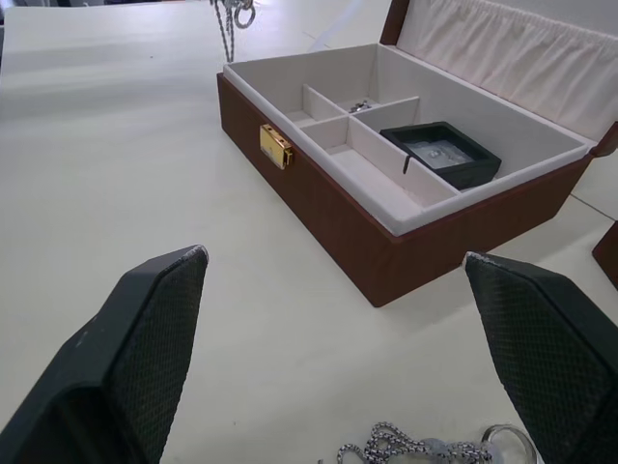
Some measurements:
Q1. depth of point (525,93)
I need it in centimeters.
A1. Somewhere near 28.3 cm.

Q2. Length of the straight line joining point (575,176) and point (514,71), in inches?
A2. 3.9 in

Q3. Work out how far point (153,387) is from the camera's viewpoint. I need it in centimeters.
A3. Approximately 6.7 cm.

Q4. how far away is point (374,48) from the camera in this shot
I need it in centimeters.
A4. Point (374,48) sits about 36.5 cm away.

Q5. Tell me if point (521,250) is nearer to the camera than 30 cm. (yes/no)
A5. Yes

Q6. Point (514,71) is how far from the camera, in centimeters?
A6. Around 28.7 cm.

